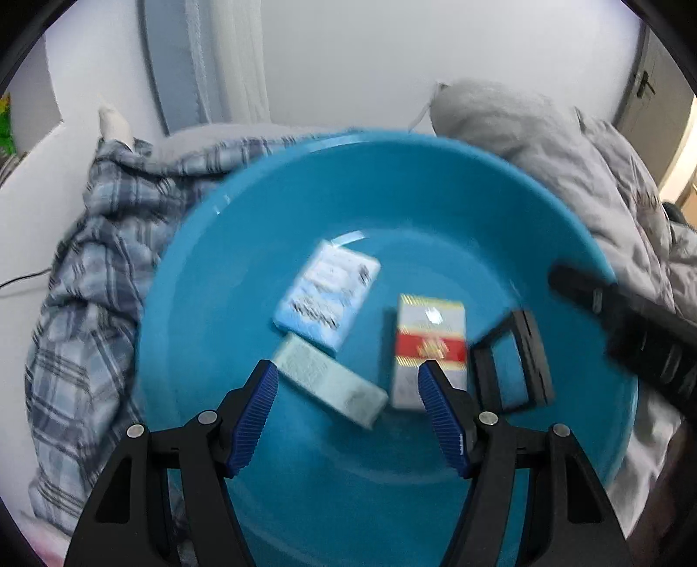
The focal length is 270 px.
The depth at the surface at (215, 338) is 15.7 centimeters.
The depth of the surface at (321, 86) is 92.7 centimeters.
The photo places the surface at (249, 362) at a depth of 18.2 centimeters.
